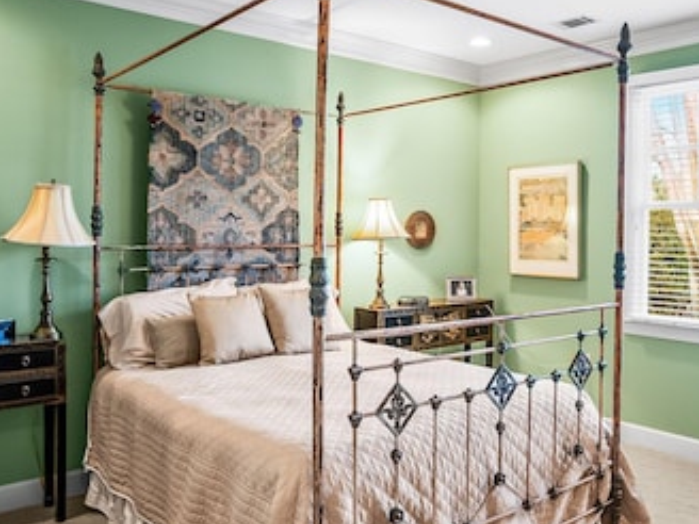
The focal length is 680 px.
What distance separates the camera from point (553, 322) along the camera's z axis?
4.98 m

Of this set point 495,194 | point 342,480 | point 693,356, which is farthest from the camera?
point 495,194

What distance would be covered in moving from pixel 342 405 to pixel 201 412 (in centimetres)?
54

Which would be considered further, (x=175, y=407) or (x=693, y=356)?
(x=693, y=356)

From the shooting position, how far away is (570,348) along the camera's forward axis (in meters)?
4.88

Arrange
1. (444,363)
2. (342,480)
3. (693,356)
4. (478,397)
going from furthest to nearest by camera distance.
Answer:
1. (693,356)
2. (444,363)
3. (478,397)
4. (342,480)

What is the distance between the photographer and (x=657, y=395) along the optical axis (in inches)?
169

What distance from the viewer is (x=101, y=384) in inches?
139

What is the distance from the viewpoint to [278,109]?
4.37 meters

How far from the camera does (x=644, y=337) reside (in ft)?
14.4

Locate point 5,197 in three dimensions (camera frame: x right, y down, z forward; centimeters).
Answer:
(-172, -33, 365)

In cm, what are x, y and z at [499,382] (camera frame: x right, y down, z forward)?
(58, 46, 254)

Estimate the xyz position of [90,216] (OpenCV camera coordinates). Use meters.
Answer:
(-1.38, -0.25, 3.85)

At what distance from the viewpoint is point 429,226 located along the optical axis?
17.1ft

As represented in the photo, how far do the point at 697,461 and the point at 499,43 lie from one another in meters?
3.12

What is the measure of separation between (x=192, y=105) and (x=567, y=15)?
92.1 inches

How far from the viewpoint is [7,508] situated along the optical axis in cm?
364

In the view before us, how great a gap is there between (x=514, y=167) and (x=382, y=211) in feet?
4.13

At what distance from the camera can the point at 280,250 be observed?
14.4 feet

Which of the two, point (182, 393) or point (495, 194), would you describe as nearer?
point (182, 393)

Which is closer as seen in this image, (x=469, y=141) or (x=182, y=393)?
(x=182, y=393)

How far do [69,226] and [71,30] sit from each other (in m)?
1.11

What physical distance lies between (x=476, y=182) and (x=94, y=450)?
3.44 m
